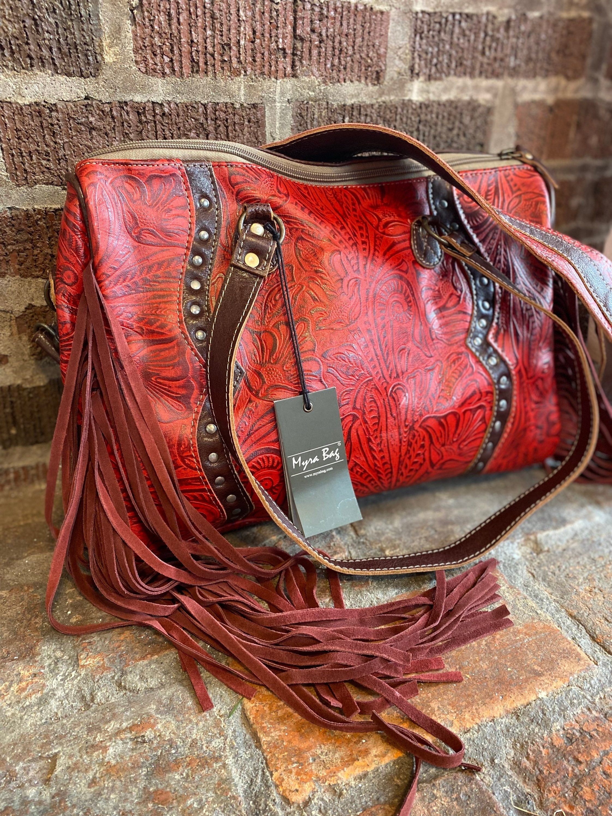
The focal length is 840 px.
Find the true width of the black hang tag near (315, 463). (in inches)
1.6 inches
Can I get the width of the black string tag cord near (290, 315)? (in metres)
0.002 metres
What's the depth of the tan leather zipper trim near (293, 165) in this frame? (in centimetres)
54.0 centimetres
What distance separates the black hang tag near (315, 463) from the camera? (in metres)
0.538 metres
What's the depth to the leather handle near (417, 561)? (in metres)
0.537 metres
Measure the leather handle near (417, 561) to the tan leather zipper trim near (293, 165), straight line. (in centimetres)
26.7 centimetres
